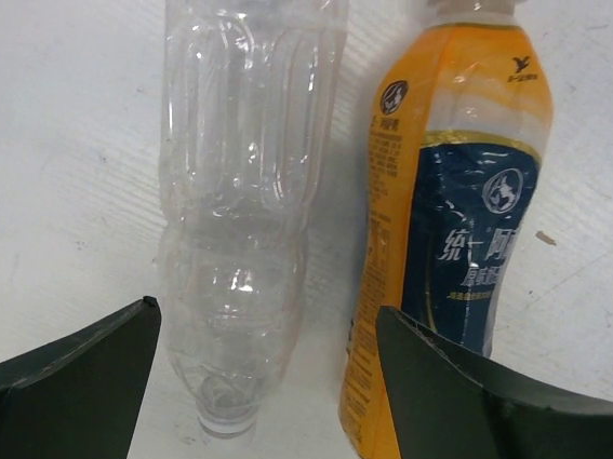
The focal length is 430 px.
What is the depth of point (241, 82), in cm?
18.4
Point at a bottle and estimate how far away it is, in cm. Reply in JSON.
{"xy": [463, 110], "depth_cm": 13.6}
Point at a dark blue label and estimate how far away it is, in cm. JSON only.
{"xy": [475, 188], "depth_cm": 14.6}
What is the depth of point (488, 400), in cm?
7.1
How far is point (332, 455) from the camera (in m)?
0.264
